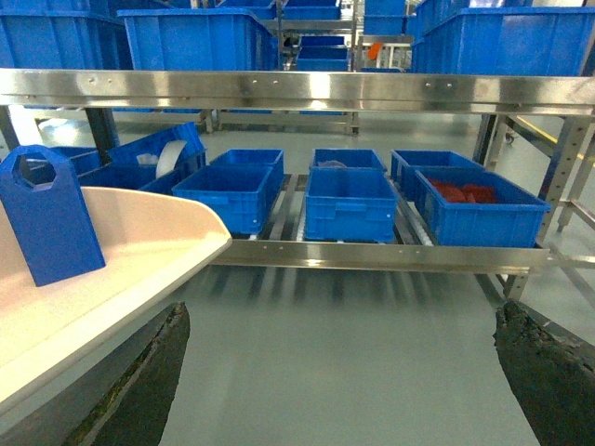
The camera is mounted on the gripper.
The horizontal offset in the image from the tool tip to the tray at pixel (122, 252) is 0.156 m left.
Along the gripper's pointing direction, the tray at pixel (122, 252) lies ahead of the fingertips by 0.168 m.
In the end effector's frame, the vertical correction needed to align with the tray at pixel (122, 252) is 0.094 m down.
